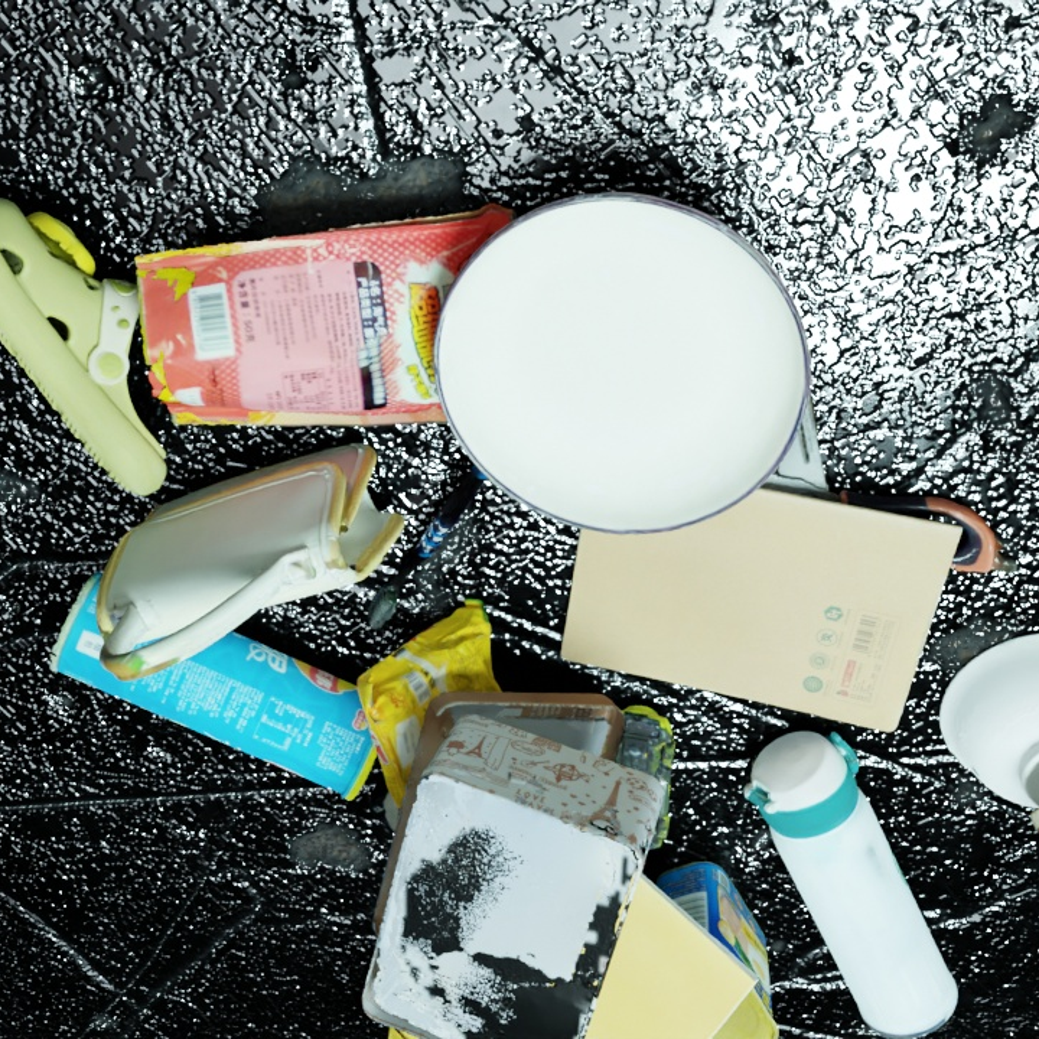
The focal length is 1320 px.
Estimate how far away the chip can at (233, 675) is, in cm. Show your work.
Edge pixels: (65, 621), (376, 757)
Physical span across the view ≈ 21.8 cm
Span in the image = √((376 − 65)² + (757 − 621)²) = 339 px
Distance from the camera = focal length × physical span ÷ span in the image = 1320 × 21.8 ÷ 339 = 84.9 cm
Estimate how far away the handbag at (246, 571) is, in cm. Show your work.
Edge pixels: (100, 652), (403, 518)
Physical span across the view ≈ 18.5 cm
Span in the image = √((403 − 100)² + (652 − 518)²) = 331 px
Distance from the camera = focal length × physical span ÷ span in the image = 1320 × 18.5 ÷ 331 = 73.8 cm
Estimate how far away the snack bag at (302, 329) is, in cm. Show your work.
Edge pixels: (136, 272), (511, 219)
Physical span across the view ≈ 20.8 cm
Span in the image = √((511 − 136)² + (272 − 219)²) = 379 px
Distance from the camera = focal length × physical span ÷ span in the image = 1320 × 20.8 ÷ 379 = 72.4 cm
